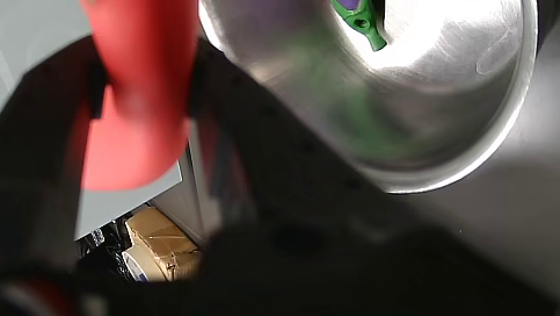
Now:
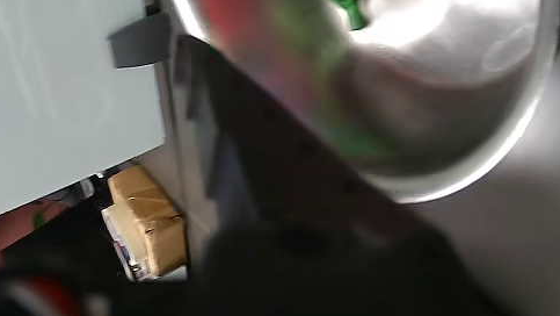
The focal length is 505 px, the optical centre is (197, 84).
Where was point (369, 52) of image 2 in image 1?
[381, 72]
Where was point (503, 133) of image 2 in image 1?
[506, 114]
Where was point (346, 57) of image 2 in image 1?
[363, 78]
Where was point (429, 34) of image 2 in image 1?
[430, 50]
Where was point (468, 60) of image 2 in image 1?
[465, 68]
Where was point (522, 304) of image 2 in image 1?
[536, 271]
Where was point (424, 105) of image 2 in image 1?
[433, 109]
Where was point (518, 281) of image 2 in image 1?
[530, 251]
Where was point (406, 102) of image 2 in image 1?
[417, 110]
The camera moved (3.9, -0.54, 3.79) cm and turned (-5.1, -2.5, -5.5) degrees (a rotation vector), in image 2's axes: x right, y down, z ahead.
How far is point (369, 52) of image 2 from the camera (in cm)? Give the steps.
Same point in image 1: (381, 72)
Lens distortion: too large to triangulate
Depth ≈ 27.8 cm
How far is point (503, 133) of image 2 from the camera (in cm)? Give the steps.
Same point in image 1: (506, 114)
Lens distortion: too large to triangulate
Depth ≈ 13.2 cm
